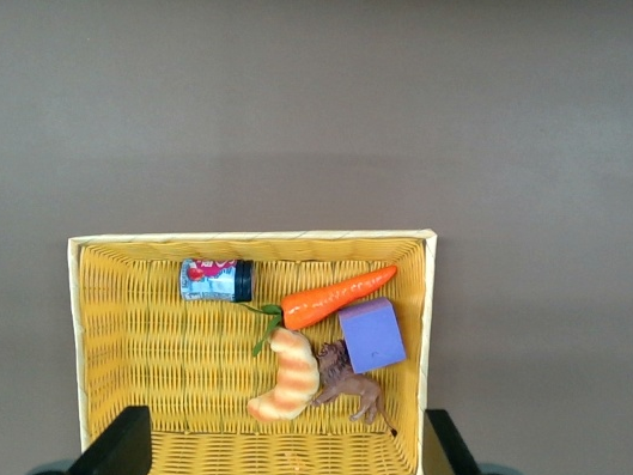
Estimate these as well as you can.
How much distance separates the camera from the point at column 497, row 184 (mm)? 545 mm.
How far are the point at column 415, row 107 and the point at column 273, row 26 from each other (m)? 0.187 m.
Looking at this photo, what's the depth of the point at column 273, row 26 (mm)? 535 mm.
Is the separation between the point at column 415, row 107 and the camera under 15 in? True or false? False.
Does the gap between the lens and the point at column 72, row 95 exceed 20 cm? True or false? True.
